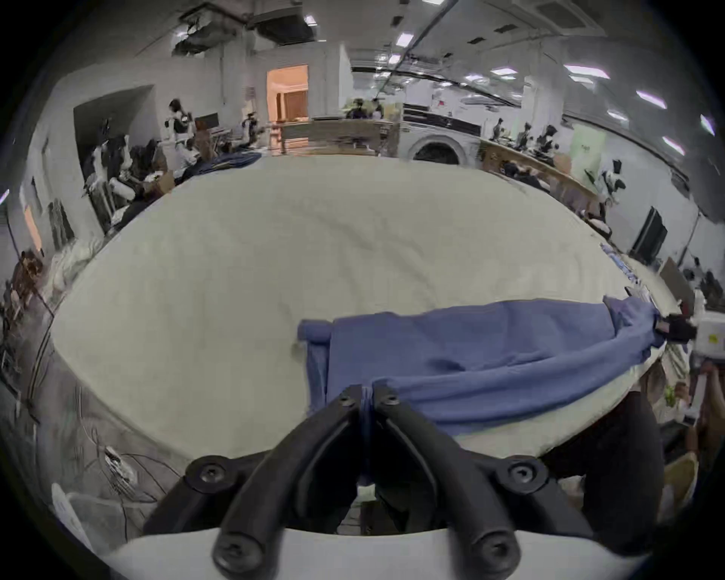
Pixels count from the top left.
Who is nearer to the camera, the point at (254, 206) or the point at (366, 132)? the point at (254, 206)
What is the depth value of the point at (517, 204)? 23.0 inches
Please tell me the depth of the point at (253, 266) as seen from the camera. 10.4 inches
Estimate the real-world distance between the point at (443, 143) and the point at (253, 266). 59.3 inches
